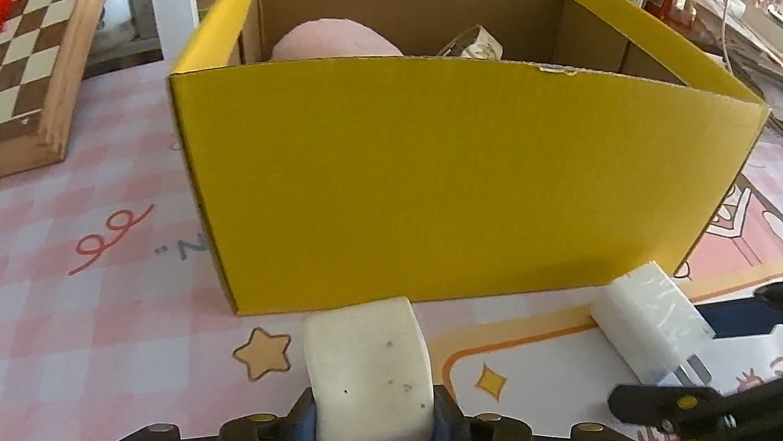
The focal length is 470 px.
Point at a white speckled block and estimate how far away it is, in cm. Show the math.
Location: (369, 382)
Opposite edges: (313, 393), (431, 379)
Span in pixels = sqrt((431 - 313)^2 + (393 - 379)^2) = 119 px
Actual span ≈ 3.5 cm
Distance = focal length * actual span / span in pixels = 470 * 3.5 / 119 = 13.8 cm
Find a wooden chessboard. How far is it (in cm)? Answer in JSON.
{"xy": [23, 66], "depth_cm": 24.6}
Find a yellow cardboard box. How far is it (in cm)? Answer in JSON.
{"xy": [458, 179], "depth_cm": 15.7}
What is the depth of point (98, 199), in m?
0.251
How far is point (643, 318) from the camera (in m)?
0.180
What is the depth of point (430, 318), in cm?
20.5
